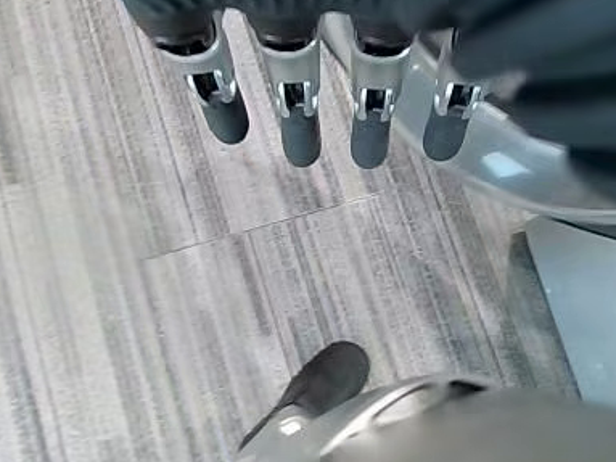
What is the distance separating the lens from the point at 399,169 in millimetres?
606

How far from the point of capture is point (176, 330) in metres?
0.56

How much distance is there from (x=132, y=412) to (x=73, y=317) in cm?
11.8

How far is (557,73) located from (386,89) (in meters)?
0.08

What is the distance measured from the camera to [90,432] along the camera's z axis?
535 millimetres

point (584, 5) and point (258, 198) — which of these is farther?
point (258, 198)

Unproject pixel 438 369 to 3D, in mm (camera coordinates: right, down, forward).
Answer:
(150, 159, 562)

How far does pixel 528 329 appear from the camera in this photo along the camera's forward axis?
0.57 meters

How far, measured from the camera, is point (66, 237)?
1.882ft

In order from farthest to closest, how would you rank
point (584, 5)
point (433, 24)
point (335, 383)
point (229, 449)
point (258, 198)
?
point (258, 198) → point (229, 449) → point (335, 383) → point (433, 24) → point (584, 5)

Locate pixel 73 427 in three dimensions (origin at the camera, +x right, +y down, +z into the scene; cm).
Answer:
(-23.4, 19.9, 53.5)

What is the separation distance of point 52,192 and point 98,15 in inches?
8.69

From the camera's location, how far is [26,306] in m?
0.56

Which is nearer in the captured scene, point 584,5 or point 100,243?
point 584,5

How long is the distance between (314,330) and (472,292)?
19.2 centimetres

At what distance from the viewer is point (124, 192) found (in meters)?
0.59

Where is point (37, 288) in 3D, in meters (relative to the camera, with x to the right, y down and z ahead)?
(-0.280, 0.061, 0.561)

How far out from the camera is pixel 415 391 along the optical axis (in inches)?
9.34

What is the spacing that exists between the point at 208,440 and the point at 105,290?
0.634ft

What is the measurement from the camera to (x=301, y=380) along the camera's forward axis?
52.3cm

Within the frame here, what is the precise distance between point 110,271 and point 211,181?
0.15 meters

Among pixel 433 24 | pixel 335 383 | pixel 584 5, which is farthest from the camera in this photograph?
pixel 335 383

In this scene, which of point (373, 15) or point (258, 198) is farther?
point (258, 198)
